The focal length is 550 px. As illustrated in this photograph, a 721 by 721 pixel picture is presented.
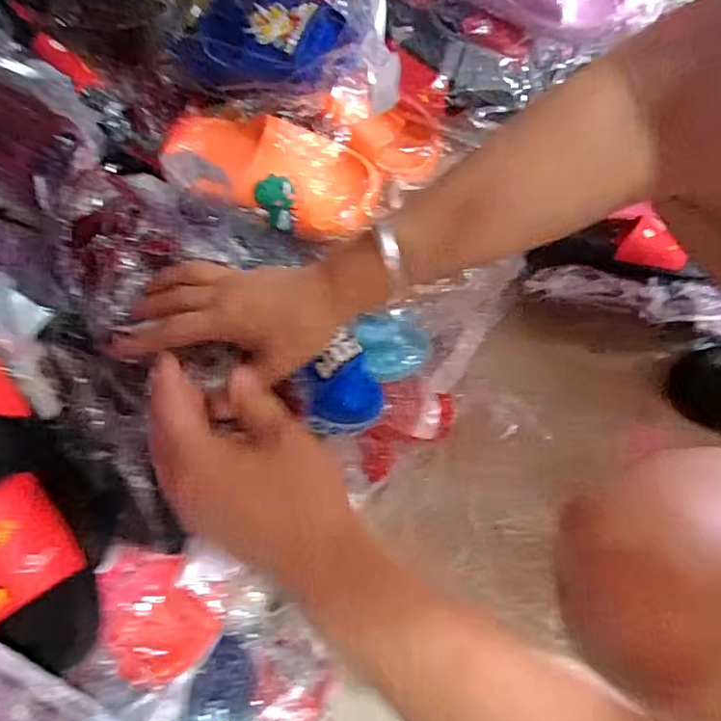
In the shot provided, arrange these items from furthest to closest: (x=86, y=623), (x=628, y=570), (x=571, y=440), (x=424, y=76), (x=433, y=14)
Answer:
1. (x=571, y=440)
2. (x=433, y=14)
3. (x=424, y=76)
4. (x=86, y=623)
5. (x=628, y=570)

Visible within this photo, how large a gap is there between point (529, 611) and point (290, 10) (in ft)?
2.051

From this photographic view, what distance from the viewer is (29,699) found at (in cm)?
36.4

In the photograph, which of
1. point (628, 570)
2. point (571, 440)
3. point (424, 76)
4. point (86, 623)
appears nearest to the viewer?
point (628, 570)

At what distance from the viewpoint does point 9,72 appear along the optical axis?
44.4cm

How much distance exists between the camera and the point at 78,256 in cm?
41.5

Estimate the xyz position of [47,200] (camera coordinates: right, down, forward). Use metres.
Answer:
(-0.251, -0.129, 0.436)

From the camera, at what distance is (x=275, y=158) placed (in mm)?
458

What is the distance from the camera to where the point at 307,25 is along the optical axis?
43.5cm

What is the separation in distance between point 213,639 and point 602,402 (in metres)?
0.501

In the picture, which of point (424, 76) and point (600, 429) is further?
point (600, 429)

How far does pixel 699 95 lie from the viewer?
247 mm

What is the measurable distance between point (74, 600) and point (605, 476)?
528mm

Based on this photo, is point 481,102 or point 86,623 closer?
point 86,623

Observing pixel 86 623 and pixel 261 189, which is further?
pixel 261 189

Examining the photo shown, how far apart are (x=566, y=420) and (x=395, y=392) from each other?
0.232 m

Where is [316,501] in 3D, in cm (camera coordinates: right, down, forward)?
(-1.9, 6.2, 25.2)

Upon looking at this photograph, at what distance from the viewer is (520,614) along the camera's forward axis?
59.4 centimetres

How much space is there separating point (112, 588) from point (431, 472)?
1.135 ft

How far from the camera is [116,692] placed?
39.2cm

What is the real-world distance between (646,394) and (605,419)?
0.064 m

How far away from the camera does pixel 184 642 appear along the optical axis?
1.385 feet

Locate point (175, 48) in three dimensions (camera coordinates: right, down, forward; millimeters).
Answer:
(-164, -278, 470)
